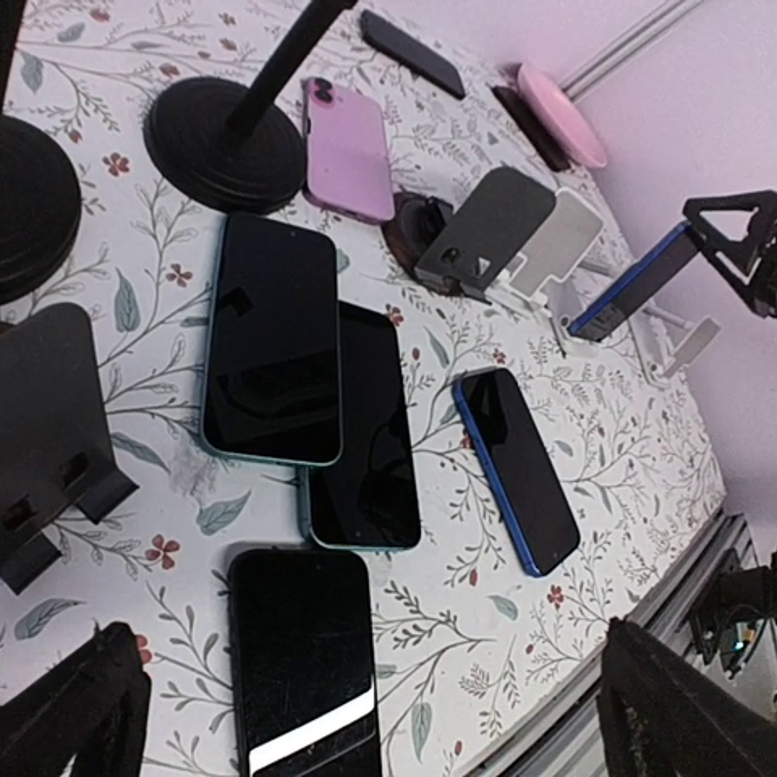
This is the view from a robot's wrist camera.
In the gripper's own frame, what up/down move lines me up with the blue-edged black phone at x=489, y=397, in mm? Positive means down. 87
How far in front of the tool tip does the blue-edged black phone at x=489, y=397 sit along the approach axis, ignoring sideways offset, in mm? 277
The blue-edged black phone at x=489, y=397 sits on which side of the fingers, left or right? right
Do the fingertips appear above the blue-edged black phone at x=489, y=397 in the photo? no
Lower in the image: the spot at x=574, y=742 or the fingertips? the spot at x=574, y=742
